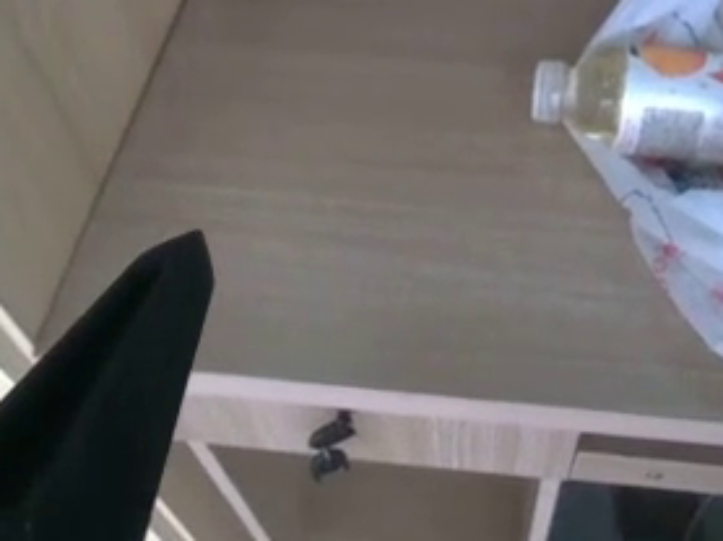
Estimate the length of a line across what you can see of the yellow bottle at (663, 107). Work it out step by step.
Real size: about 6.8 cm
Edges: (659, 157), (669, 48)
Size in the image = sqrt((669 - 659)^2 + (157 - 48)^2) = 109 px
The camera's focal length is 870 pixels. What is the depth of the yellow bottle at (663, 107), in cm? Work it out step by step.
Depth = focal length * real size / size in the image = 870 * 6.8 / 109 = 54.3 cm
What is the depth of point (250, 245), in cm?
54.3
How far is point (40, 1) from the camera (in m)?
0.480
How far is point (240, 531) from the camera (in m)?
0.924
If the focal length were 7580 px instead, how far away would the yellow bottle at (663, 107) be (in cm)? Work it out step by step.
Depth = focal length * real size / size in the image = 7580 * 6.8 / 109 = 472.9 cm
